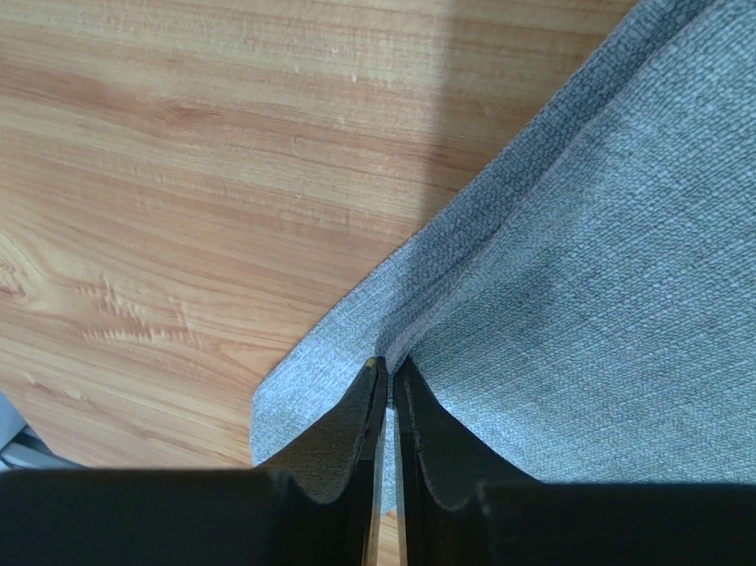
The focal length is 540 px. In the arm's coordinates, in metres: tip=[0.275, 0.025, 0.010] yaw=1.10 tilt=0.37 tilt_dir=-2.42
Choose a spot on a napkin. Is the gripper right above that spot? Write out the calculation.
Napkin: pixel (668, 246)
Where the gripper would land: (396, 360)
Offset right in the picture ≈ 0.054 m
Offset up in the picture ≈ 0.055 m
Picture right, in the arm's axes = (cos(yaw), sin(yaw)) = (cos(1.10), sin(1.10)) = (0.454, 0.891)
Picture up, in the arm's axes = (-sin(yaw), cos(yaw)) = (-0.891, 0.454)
Move = offset right × picture right + offset up × picture up = 0.054 × (0.454, 0.891) + 0.055 × (-0.891, 0.454) = (-0.024, 0.073) m
Target = tip + move = (0.275, 0.025) + (-0.024, 0.073) = (0.251, 0.098) m
Length of the move = √((-0.024)² + 0.073²) = 0.077 m
Lined up (within 0.02 m)? 0.077 ≥ 0.02, so no
